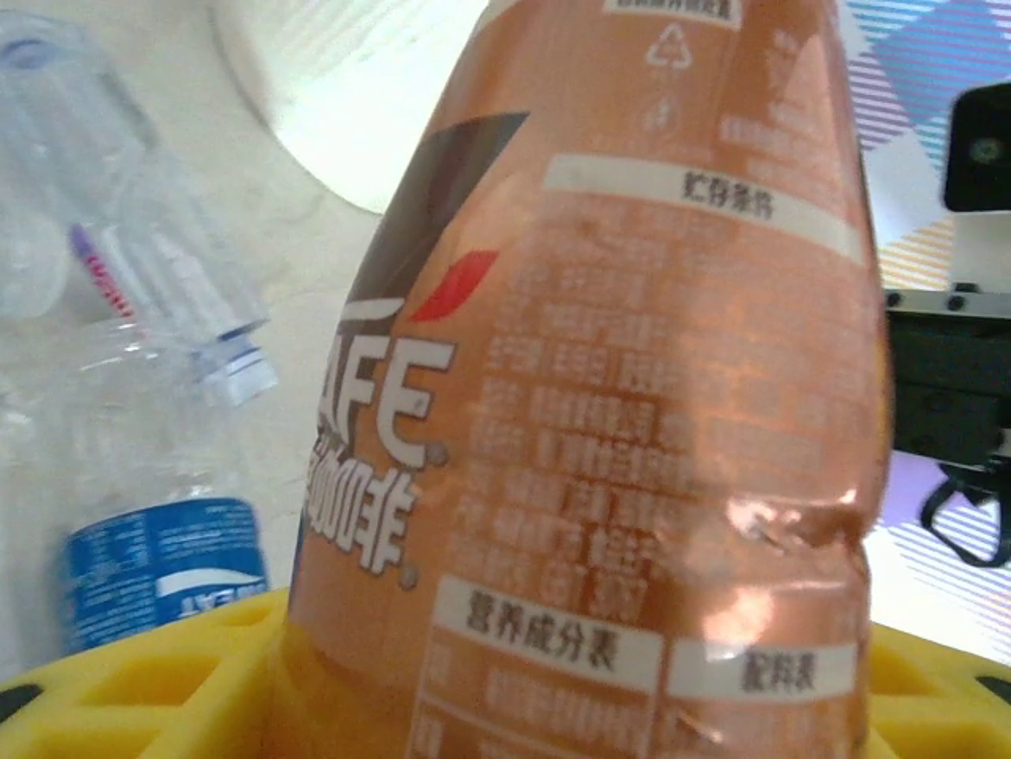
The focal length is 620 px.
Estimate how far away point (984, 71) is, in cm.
54.4
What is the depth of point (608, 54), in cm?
5.8
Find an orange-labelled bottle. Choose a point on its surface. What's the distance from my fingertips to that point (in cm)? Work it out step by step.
Where the fingertips would meet: at (501, 616), depth ≈ 9.3 cm
Orange-labelled bottle: at (602, 449), depth ≈ 5.1 cm
Forward = object depth - fingertip depth = 5.1 - 9.3 = -4.2 cm
Right of the fingertips ≈ 0.8 cm
Down from the fingertips ≈ -3.0 cm
Straight-line distance = √(forward² + right² + down²) = √((-4.2)² + 0.8² + (-3.0)²) = 5.2 cm
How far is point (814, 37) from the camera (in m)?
0.061
